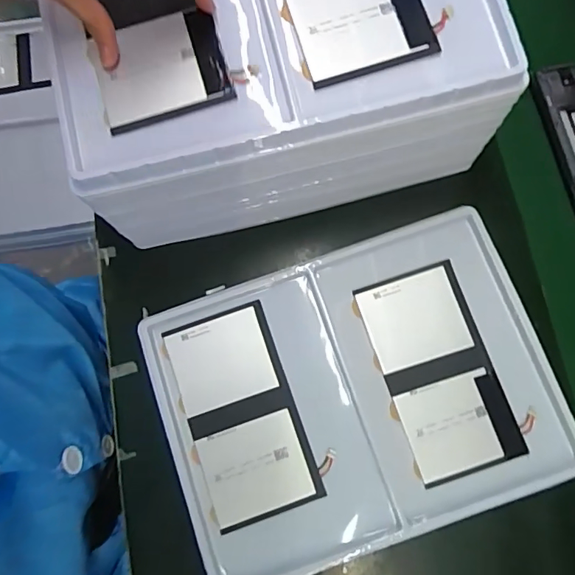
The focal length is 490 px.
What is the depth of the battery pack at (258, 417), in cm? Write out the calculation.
Opposite edges: (212, 317), (282, 511)
Real size ≈ 17.9 cm
Size in the image = √((282 - 212)² + (511 - 317)²) = 206 px
Depth = focal length × real size / size in the image = 490 × 17.9 / 206 = 42.6 cm
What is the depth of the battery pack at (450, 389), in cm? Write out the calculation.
Opposite edges: (404, 276), (476, 471)
Real size ≈ 18.1 cm
Size in the image = √((476 - 404)² + (471 - 276)²) = 208 px
Depth = focal length × real size / size in the image = 490 × 18.1 / 208 = 42.6 cm
